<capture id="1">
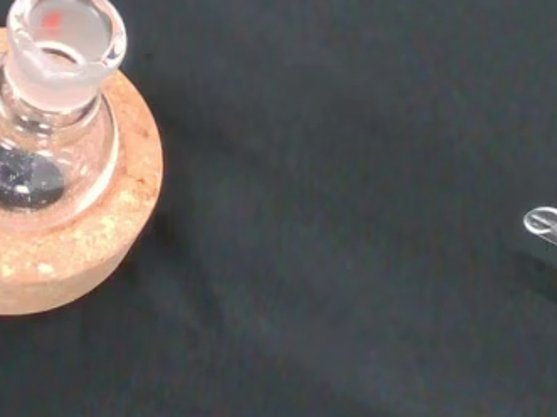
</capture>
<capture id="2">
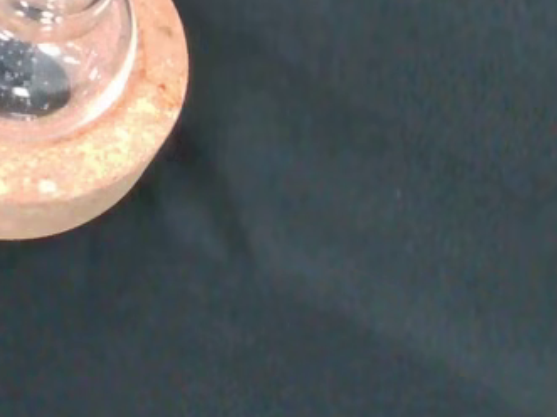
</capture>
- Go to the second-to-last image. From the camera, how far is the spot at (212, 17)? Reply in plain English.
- Seen from the camera, the spot at (212, 17) lies at a depth of 36.6 centimeters.
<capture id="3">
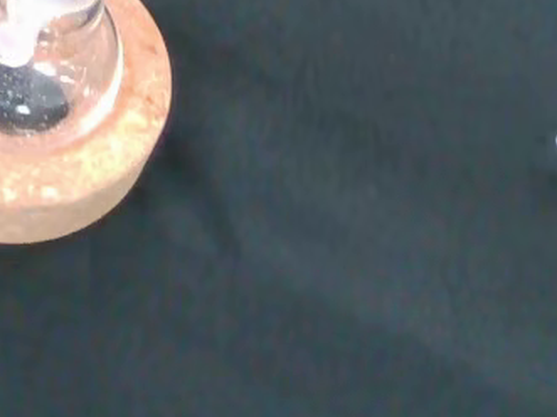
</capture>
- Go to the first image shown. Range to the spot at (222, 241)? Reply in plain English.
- Measured from the camera, the spot at (222, 241) is 33.0 centimeters away.
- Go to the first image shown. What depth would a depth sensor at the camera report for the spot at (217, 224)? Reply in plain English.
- The depth at the spot at (217, 224) is 33.2 centimeters.
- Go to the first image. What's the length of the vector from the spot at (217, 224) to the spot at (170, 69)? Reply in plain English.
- The Euclidean distance from the spot at (217, 224) to the spot at (170, 69) measures 5.8 centimeters.
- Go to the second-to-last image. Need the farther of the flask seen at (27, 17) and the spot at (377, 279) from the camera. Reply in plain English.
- Between the spot at (377, 279) and the flask seen at (27, 17), the one that lies farther from the camera is the spot at (377, 279).
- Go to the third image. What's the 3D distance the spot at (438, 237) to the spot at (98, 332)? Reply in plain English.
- The segment joining the spot at (438, 237) and the spot at (98, 332) has a length of 11.2 centimeters.
